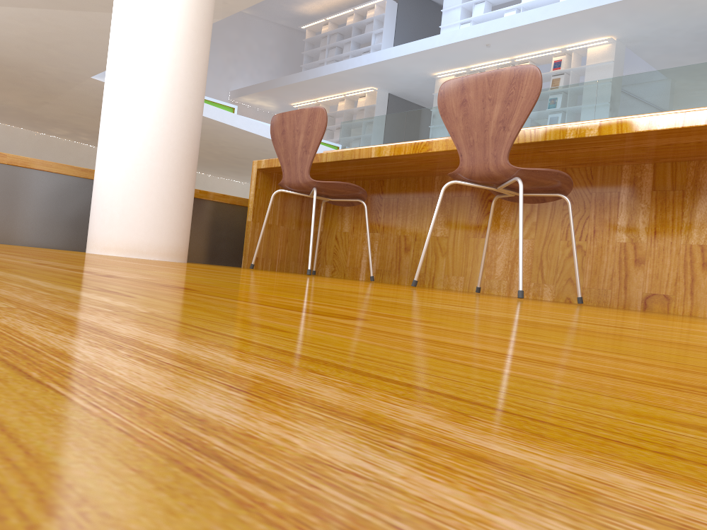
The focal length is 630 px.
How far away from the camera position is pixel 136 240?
261 cm

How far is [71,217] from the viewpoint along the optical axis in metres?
3.05

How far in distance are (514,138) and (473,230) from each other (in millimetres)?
1043

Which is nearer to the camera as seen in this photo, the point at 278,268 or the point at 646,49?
the point at 278,268

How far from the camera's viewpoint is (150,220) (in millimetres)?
2628

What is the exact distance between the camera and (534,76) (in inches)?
72.5

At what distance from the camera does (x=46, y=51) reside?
830 centimetres

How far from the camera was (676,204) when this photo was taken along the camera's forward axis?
227cm

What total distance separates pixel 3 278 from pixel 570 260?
96.8 inches

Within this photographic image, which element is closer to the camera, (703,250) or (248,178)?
(703,250)

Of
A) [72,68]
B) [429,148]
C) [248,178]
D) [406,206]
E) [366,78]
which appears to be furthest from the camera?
[248,178]

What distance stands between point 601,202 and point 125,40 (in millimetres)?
2062

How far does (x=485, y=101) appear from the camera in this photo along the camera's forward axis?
1.95m

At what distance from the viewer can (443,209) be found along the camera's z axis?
10.0 ft

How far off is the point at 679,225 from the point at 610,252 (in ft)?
0.88

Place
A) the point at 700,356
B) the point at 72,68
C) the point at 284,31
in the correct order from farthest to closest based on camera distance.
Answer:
the point at 284,31
the point at 72,68
the point at 700,356

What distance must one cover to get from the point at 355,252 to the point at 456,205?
718mm

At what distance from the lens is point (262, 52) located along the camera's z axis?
54.3 ft

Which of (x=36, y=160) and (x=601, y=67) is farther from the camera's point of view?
(x=601, y=67)

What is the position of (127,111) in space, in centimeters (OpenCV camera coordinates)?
(-94, -64, 261)

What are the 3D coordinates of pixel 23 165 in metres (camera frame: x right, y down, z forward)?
(-1.52, -0.46, 2.89)

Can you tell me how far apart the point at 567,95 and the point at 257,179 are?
7072 millimetres

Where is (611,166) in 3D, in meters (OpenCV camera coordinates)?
(1.01, -0.39, 2.46)
